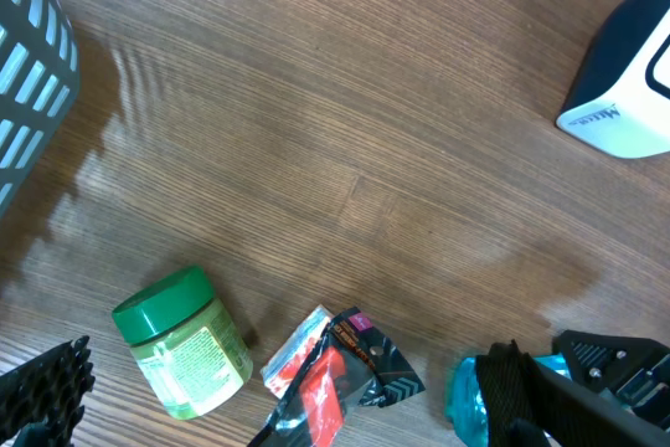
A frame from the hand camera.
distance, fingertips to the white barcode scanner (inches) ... 13.7
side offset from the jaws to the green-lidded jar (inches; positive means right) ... -2.6
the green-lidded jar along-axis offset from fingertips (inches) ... 4.8
